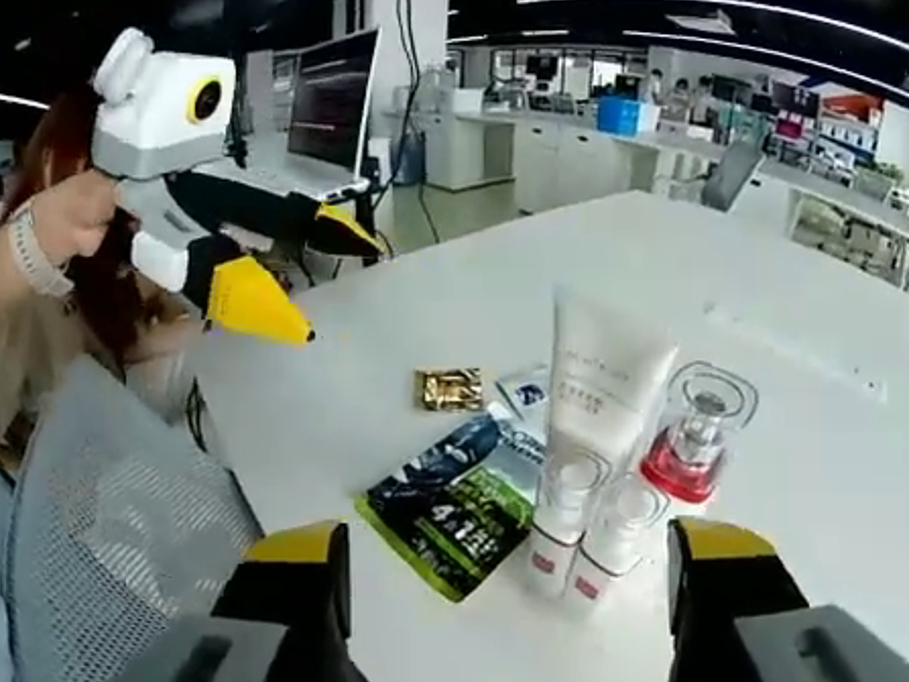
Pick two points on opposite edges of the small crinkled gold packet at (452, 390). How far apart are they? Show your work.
Physical span ≈ 6.7 cm
Edges: (413, 390), (482, 390)
Apparent span = 482 − 413 = 69 px
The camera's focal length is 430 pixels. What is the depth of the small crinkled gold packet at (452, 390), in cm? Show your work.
Depth = focal length × physical span / apparent span = 430 × 6.7 / 69 = 41.8 cm
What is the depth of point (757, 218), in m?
2.004
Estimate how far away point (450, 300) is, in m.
0.561
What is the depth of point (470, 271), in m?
0.639
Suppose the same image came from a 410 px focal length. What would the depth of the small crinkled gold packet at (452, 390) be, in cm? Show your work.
Depth = focal length × physical span / apparent span = 410 × 6.7 / 69 = 39.8 cm
